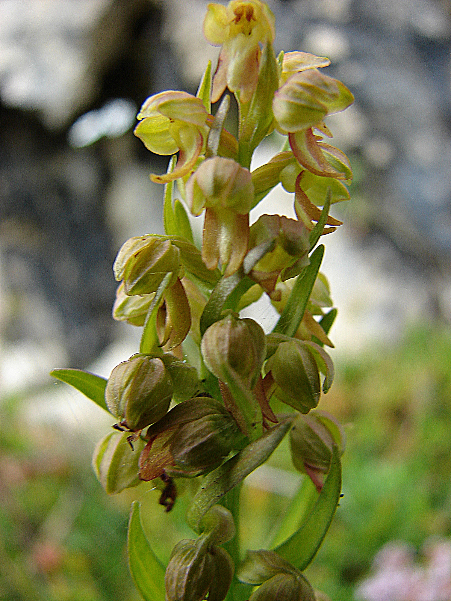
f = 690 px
Query: Please, the length of the pointed green leaf near (258,107)? In mm, please.
Result: Around 10 millimetres
Query: The pointed green leaf near (258,107): how wide? In mm, please.
Result: Around 3 millimetres
Query: Tell me the distance between the camera and the pointed green leaf near (258,107). In mm, please.
Result: Around 58 millimetres
Query: What distance is the yellow-green flower near (222,210) from the camera at? In mm, please.
Result: Around 56 millimetres
